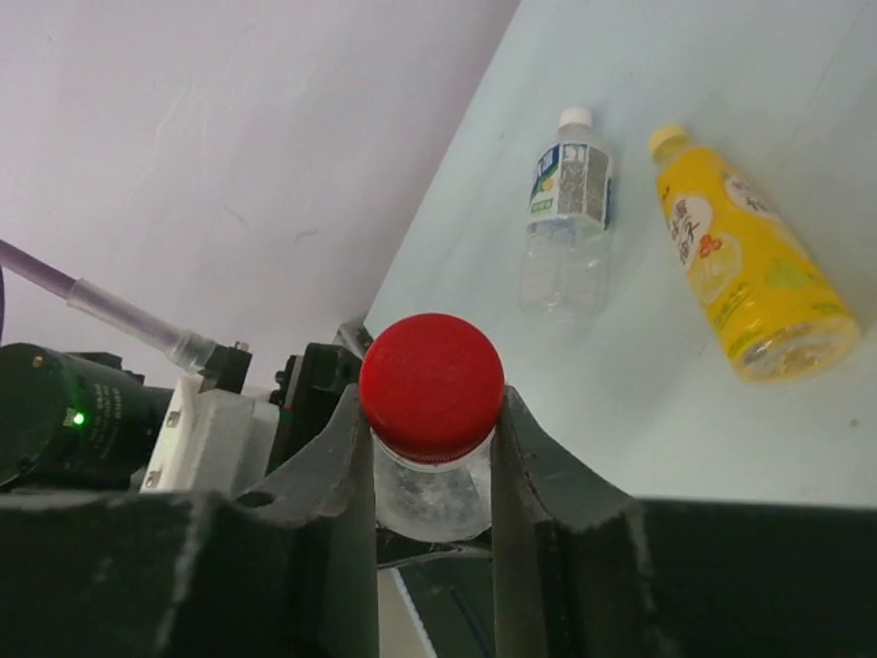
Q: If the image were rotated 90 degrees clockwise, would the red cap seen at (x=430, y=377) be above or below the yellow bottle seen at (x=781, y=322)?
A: Above.
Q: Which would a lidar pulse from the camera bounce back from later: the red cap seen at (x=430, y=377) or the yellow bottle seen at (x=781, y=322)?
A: The yellow bottle.
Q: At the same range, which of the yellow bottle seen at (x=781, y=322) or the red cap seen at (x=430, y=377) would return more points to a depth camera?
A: The yellow bottle.
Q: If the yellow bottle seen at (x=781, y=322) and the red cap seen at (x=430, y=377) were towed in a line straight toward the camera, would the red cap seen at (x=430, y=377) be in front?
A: Yes.
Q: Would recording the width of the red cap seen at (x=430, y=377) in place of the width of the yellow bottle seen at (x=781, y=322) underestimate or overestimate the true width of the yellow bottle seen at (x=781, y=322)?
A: Underestimate.
